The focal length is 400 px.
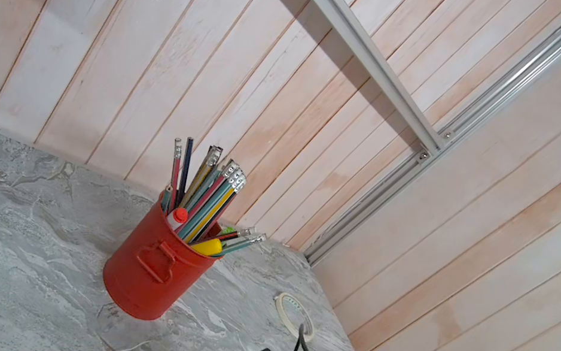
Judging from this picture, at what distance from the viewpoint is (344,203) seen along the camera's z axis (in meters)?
0.975

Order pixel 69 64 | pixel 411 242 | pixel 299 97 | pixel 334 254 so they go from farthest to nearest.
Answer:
pixel 334 254 → pixel 411 242 → pixel 299 97 → pixel 69 64

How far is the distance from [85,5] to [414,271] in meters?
0.770

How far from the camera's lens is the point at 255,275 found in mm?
710

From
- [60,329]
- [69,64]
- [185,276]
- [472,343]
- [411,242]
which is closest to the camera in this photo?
[60,329]

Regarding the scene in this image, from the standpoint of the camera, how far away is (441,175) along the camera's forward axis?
0.931 meters

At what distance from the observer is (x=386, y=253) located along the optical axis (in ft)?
3.080

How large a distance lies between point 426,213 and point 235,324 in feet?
1.774

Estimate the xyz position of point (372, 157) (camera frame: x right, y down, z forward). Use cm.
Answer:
(19.3, -2.9, 91.4)

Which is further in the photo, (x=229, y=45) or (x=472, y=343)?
(x=472, y=343)

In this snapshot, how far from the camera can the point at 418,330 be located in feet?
2.797

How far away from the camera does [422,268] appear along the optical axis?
2.920 feet

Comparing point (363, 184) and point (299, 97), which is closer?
point (299, 97)

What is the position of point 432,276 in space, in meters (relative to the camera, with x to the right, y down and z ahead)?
(0.317, 0.206, 0.876)

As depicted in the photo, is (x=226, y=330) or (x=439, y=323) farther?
(x=439, y=323)

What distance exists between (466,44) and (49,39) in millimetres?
701

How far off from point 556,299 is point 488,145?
1.004 feet

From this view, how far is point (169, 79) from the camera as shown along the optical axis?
582 millimetres

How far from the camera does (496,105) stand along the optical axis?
90.3 cm

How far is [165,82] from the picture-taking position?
0.581 meters

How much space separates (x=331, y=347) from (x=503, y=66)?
631 millimetres

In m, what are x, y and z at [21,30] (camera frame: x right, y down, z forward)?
(-0.297, -0.153, 0.453)

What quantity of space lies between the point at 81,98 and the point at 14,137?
0.102 meters
